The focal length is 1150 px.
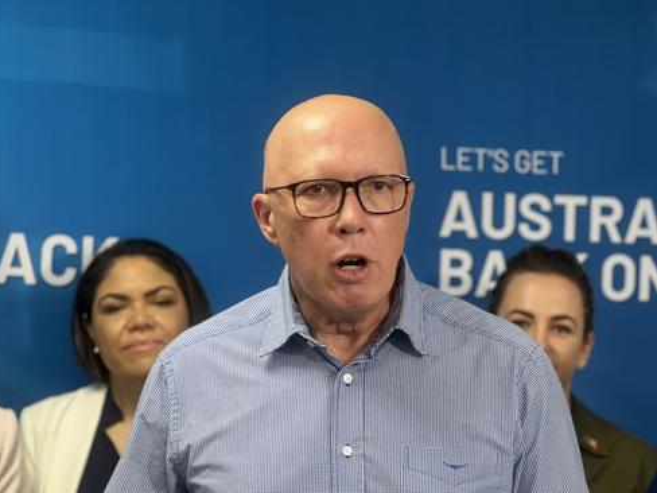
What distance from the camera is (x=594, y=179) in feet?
12.3

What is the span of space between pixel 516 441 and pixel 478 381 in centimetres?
13

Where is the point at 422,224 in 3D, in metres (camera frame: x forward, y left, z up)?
(3.71, -0.30, 0.07)

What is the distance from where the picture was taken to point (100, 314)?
347cm

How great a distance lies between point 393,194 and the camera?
81.5 inches

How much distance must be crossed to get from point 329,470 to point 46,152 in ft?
6.03

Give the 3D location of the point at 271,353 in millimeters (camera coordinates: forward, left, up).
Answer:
(2153, 107, -200)

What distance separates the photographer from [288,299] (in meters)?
2.19

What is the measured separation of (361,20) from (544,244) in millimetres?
938

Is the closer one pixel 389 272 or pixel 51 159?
pixel 389 272

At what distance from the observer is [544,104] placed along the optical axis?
374 cm

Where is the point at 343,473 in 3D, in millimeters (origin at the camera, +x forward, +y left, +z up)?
(2043, -28, -404)

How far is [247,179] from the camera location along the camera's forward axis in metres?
3.63

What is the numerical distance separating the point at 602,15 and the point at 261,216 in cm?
197

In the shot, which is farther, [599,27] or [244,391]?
[599,27]

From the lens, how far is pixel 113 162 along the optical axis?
11.7 ft

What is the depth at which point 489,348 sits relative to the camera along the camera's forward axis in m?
2.14

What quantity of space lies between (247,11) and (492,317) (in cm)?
178

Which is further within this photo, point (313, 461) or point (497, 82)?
point (497, 82)

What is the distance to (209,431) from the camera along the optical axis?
2.10m

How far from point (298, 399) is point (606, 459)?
1.82 meters
